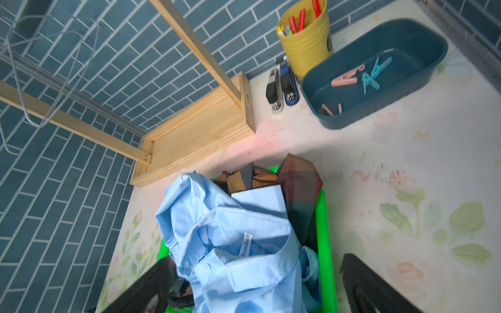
Does the shirt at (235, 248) lie closer than 0.5 m to the tips of the claw?
Yes.
